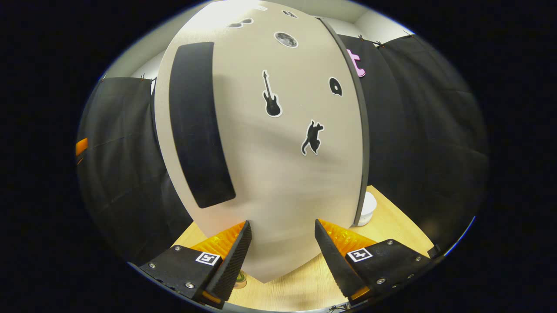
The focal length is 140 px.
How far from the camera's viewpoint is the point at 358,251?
65 millimetres

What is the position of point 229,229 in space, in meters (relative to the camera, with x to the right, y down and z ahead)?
(-0.051, 0.081, 0.119)

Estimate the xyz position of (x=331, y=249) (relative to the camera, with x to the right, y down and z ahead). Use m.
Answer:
(0.043, 0.082, 0.084)

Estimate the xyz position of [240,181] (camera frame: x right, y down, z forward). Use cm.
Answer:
(-3.8, 2.4, 13.0)

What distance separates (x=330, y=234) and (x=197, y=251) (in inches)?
4.57

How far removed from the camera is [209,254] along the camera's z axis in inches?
2.70

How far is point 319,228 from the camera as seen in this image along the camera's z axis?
0.422 ft

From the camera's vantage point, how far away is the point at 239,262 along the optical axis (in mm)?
87

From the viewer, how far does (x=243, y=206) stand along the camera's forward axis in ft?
0.452

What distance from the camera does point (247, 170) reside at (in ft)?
0.433

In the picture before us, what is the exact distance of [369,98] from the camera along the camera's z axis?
426 millimetres

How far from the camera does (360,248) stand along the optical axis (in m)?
0.072

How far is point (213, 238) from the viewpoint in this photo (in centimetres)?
9.6
